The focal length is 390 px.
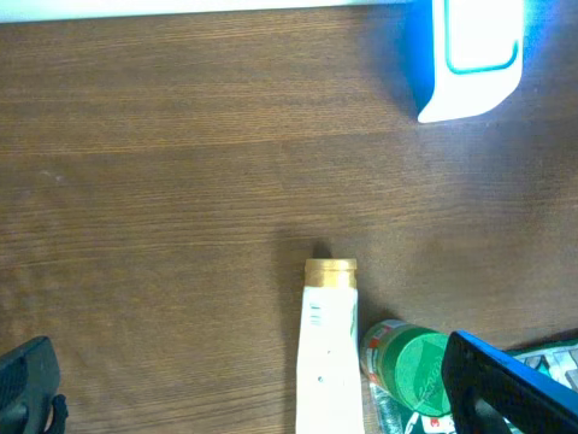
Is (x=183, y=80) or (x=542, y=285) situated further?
(x=542, y=285)

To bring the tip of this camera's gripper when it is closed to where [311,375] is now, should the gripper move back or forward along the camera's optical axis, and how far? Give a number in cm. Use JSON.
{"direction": "forward", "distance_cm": 26.8}

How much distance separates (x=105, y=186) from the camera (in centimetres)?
37.8

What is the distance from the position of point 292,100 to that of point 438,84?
0.471 feet

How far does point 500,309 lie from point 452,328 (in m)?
0.057

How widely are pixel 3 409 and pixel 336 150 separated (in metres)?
0.383

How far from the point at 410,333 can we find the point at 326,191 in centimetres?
16.0

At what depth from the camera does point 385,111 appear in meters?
0.437

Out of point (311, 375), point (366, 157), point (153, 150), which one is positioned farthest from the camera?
point (366, 157)

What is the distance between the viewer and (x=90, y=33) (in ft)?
1.297

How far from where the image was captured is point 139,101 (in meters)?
0.394

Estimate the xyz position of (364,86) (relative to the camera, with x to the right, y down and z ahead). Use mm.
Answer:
(81, -143, 437)

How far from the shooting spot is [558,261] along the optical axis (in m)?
0.446

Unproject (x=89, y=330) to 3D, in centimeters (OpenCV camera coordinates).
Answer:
(-19.1, 10.9, 35.7)

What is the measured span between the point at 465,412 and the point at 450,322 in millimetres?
357

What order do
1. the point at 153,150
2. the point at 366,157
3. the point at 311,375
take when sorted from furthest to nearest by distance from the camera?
the point at 366,157, the point at 153,150, the point at 311,375

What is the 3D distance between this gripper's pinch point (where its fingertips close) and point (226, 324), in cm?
29.8

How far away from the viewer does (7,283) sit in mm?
350

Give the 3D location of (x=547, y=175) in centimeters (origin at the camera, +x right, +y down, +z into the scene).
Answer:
(28.5, -4.6, 45.8)

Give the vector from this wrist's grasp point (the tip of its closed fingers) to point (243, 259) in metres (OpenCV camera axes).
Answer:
(-0.036, 0.009, 0.296)

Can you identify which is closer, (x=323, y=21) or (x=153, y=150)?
(x=153, y=150)

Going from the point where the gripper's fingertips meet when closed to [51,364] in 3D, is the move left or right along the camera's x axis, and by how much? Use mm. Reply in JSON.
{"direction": "left", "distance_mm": 47}

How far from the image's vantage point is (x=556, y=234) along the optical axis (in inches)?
17.71

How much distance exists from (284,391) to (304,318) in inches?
3.09

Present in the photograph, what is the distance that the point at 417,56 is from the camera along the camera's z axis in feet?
1.465

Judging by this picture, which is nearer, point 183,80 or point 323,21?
point 183,80

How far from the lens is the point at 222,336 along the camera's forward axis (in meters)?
0.377
